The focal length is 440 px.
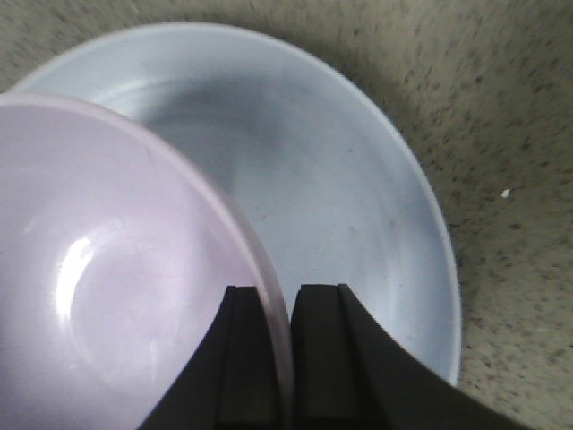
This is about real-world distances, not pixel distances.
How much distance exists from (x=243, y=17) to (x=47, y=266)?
0.461 ft

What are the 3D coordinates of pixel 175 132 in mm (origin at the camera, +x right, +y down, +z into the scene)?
(-49, -30, 195)

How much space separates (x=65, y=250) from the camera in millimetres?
157

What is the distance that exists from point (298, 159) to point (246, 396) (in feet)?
0.405

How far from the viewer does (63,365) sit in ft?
0.513

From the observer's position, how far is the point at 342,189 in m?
0.181

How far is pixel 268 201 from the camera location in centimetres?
18.6

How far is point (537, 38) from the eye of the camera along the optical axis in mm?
189

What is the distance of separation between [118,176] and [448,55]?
0.475 ft

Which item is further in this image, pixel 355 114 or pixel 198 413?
pixel 355 114

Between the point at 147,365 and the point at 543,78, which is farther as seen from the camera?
the point at 543,78

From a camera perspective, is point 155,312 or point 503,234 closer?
point 155,312

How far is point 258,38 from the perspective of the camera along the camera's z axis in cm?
17.9

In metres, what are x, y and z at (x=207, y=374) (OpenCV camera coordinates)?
(-0.014, 0.030, 0.078)

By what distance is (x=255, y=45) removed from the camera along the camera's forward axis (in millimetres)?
180

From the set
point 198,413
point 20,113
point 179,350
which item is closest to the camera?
point 198,413

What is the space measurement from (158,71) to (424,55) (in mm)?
115

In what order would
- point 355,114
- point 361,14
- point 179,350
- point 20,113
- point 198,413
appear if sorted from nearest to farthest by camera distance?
1. point 198,413
2. point 20,113
3. point 179,350
4. point 355,114
5. point 361,14

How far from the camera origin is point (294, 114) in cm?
18.3

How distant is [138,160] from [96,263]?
0.164ft

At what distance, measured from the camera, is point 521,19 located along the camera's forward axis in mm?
192

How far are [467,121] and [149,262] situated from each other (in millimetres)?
140

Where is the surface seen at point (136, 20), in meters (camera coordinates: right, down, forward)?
(-0.076, -0.091, 0.225)
